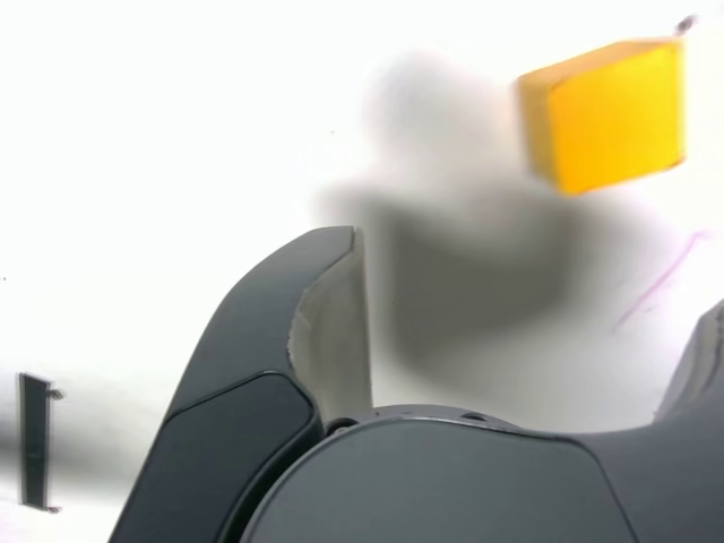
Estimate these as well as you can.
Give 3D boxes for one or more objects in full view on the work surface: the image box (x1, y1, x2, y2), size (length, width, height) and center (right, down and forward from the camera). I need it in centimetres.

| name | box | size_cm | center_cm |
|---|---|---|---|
| yellow block | [518, 38, 684, 195] | [4.2, 4.0, 4.2] | [8.3, -5.8, 16.1] |

